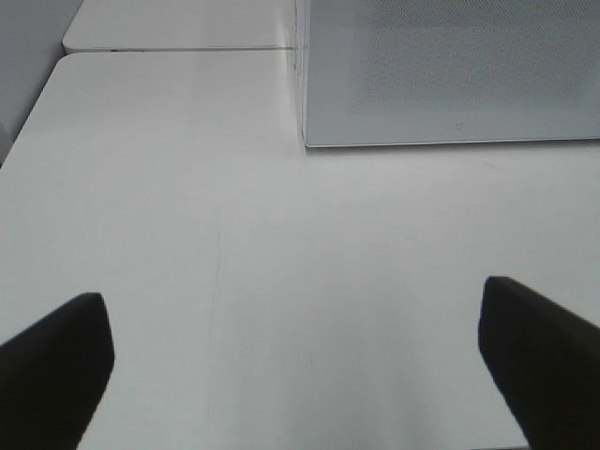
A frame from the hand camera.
Depth to the spot at x=239, y=137, please.
1. 1367mm
2. 568mm
3. 881mm
2. 568mm
Depth to the spot at x=112, y=123, please.
1. 1121mm
2. 581mm
3. 2163mm
2. 581mm
Depth to the spot at x=592, y=151, please.
1. 288mm
2. 555mm
2. 555mm
Depth to the spot at x=213, y=268, please.
1. 899mm
2. 217mm
3. 441mm
3. 441mm
